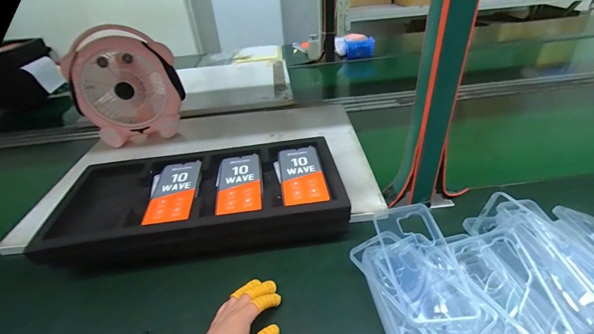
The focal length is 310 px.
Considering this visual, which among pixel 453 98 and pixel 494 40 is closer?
pixel 453 98

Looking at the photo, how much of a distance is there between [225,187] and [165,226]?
126 millimetres

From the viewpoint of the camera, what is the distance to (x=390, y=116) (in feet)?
2.938

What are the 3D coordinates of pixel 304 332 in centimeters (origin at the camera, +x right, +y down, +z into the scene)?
(1.0, 22.0, 40.7)

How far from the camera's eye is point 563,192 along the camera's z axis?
0.573 metres

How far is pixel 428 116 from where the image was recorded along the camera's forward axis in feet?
1.497

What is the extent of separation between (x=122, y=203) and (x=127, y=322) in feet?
0.646

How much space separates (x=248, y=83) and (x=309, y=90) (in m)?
0.378

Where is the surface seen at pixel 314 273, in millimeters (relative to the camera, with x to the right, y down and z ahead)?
(27, 163, 470)

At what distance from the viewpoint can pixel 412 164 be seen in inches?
20.38

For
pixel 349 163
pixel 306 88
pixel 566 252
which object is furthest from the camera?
pixel 306 88

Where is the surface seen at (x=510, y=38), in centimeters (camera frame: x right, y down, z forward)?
(159.5, -96.4, 229.2)

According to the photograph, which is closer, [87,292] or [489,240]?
[489,240]

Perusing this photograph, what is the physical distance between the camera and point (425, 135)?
475 millimetres

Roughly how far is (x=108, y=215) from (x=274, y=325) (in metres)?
0.333

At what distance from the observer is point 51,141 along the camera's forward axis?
90.7 cm

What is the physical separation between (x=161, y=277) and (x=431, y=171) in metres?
0.474

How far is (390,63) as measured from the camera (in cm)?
134.7

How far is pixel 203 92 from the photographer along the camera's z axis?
107.6cm

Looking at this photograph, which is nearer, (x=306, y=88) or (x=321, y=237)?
(x=321, y=237)

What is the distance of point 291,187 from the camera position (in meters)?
0.530

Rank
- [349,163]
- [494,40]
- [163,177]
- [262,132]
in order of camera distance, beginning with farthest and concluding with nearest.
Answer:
[494,40], [262,132], [349,163], [163,177]

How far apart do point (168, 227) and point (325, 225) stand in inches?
9.41
